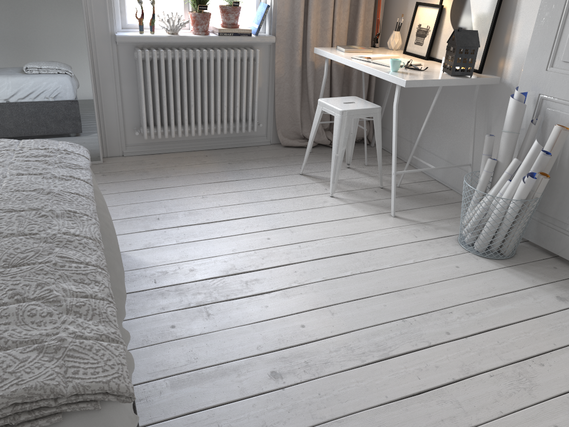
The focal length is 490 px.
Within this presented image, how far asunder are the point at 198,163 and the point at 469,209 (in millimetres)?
1824

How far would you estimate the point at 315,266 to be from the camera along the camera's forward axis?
2.34 metres

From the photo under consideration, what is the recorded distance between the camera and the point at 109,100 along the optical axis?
3309 mm

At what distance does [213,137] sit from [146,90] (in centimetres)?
62

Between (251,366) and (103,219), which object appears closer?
(103,219)

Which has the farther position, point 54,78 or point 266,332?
point 54,78

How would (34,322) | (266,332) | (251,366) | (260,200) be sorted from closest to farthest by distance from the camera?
(34,322)
(251,366)
(266,332)
(260,200)

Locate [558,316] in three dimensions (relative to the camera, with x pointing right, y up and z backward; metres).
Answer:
(1.17, -0.44, -2.10)

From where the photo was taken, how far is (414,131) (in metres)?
3.60

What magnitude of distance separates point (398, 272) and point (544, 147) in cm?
93

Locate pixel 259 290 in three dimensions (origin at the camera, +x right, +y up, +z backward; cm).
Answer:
(-11, -34, -214)

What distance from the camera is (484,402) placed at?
5.41 feet

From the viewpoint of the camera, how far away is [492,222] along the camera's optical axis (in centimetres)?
244

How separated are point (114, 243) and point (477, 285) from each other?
1.62m

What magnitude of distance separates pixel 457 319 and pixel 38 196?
1631mm

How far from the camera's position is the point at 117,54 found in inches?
127

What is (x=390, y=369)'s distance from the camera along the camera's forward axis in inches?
69.3

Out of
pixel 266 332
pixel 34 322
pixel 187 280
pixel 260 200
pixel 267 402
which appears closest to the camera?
pixel 34 322

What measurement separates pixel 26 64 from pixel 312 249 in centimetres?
207

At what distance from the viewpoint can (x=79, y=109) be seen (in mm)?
3185

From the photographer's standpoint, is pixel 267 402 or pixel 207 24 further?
pixel 207 24

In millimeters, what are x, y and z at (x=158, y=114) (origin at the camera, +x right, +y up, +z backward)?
(-860, 662, -3368)

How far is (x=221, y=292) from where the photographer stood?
2.12 metres
